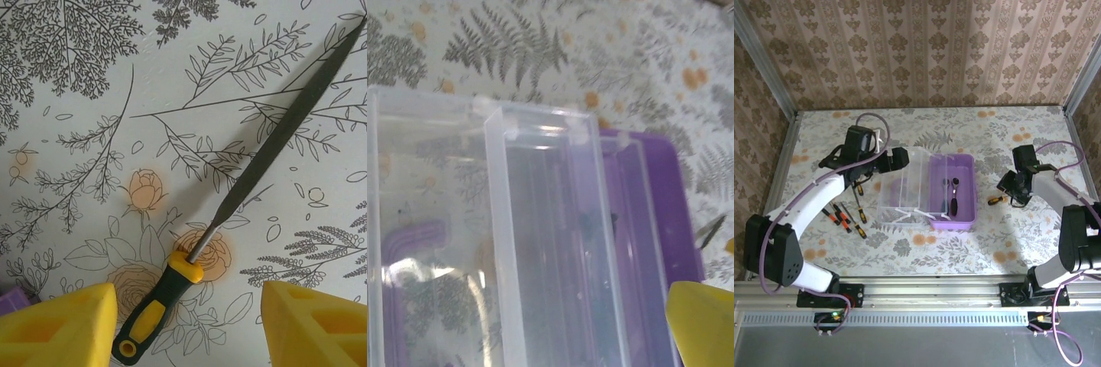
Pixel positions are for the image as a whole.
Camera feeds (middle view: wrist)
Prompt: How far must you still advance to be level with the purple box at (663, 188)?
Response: The axial distance from the jaws to the purple box at (663, 188) is 22.5 centimeters.

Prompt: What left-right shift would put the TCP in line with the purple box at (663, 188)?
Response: The lateral move that lines the hand up with the purple box at (663, 188) is 16.3 centimeters right.

